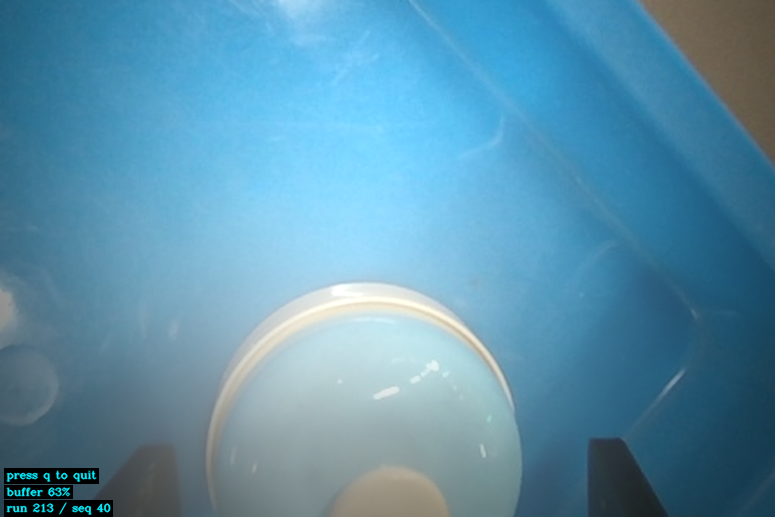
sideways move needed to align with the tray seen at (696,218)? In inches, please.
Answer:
right by 2.6
